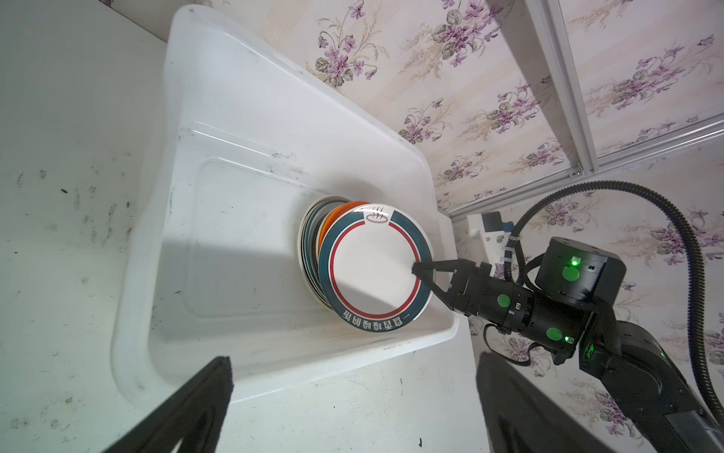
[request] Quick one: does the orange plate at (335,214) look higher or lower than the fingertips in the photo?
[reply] The orange plate at (335,214) is higher in the photo.
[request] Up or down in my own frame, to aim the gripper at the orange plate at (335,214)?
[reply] For pointing at the orange plate at (335,214), the required vertical shift in the gripper's own frame is down.
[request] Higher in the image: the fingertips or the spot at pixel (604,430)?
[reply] The fingertips are higher in the image.
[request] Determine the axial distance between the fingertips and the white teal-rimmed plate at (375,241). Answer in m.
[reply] That'd be 0.287 m.
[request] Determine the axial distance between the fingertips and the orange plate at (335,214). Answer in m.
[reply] That'd be 0.301 m.
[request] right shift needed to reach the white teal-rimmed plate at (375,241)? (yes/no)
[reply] Yes.
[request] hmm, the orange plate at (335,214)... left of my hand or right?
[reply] The orange plate at (335,214)? left.
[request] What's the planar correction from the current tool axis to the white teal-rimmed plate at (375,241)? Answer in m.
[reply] Move 0.029 m to the right and 0.119 m down.
